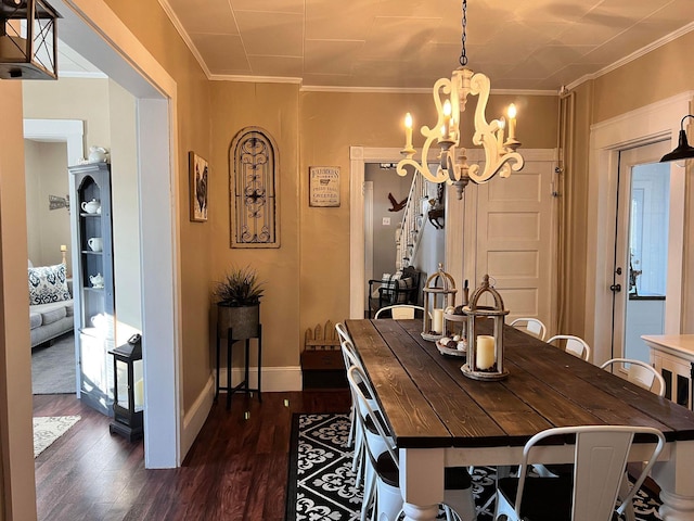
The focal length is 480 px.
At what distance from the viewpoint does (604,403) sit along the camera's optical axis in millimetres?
1718

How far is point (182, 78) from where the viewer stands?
9.99ft

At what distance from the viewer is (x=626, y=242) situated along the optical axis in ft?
12.3

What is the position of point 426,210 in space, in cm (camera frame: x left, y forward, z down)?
(-102, 612, -64)

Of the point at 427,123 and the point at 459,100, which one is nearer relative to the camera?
the point at 459,100

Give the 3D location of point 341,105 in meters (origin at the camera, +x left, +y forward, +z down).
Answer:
(0.05, 4.23, -1.37)

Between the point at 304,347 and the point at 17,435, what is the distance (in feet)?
10.3

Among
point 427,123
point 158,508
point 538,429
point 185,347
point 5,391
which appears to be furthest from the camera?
point 427,123

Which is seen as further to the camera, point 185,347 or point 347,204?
point 347,204

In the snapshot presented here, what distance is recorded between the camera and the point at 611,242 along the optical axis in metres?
3.81

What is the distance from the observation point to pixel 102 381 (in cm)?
356

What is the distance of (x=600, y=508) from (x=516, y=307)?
3159mm

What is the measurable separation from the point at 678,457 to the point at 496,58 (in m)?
2.90

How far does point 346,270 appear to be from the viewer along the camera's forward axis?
4316 mm

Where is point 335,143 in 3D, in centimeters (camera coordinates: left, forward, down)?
(10, 425, -104)

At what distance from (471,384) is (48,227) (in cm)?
689

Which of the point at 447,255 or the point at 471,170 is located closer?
the point at 471,170

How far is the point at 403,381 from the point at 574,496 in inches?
29.3

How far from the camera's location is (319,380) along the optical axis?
4.13 m

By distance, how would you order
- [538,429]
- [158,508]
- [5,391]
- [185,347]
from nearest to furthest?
[5,391], [538,429], [158,508], [185,347]

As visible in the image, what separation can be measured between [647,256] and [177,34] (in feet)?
11.7

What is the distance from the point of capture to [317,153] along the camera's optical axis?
4.25 metres

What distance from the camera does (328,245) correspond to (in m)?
4.30
